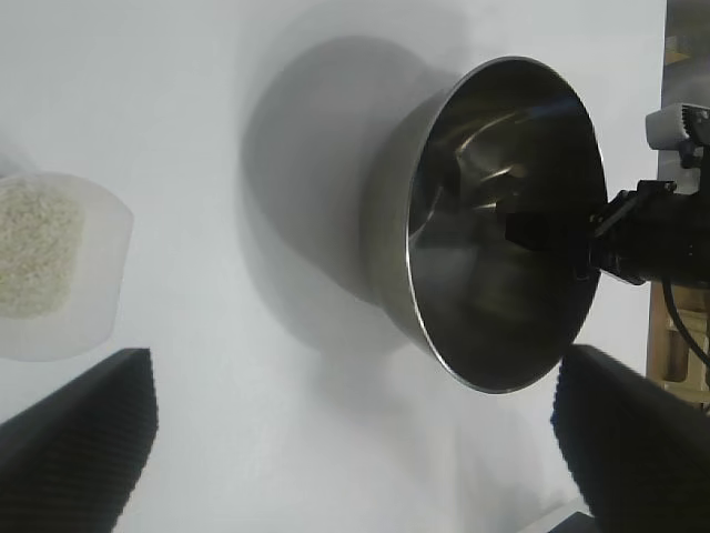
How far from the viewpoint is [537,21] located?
51.8 cm

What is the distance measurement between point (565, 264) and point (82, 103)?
13.27 inches

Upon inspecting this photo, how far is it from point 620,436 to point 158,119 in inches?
11.45

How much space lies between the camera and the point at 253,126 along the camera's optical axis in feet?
1.168

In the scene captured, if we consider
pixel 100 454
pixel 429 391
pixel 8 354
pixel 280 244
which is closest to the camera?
pixel 100 454

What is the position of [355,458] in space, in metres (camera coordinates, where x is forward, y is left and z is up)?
(0.424, 0.005, -0.152)

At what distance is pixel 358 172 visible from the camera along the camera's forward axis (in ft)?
1.335

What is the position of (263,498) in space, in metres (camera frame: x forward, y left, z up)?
(0.376, 0.064, -0.161)

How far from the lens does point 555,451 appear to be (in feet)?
1.950

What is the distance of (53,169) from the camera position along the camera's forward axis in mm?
289

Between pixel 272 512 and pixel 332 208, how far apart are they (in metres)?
0.205

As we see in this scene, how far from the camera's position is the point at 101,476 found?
0.100 metres

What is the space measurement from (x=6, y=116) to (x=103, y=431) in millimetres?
234

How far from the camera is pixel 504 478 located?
0.537 meters

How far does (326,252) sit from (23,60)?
0.200 meters

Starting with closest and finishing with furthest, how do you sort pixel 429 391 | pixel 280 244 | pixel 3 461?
1. pixel 3 461
2. pixel 280 244
3. pixel 429 391

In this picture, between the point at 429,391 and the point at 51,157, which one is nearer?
the point at 51,157

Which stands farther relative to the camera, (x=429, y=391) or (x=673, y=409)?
(x=429, y=391)

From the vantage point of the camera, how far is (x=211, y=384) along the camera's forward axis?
1.143ft

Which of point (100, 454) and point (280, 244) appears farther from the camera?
point (280, 244)

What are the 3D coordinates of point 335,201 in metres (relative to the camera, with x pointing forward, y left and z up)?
(0.391, 0.018, 0.034)

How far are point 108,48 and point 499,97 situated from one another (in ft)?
0.820

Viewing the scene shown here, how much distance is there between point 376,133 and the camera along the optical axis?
1.368 feet
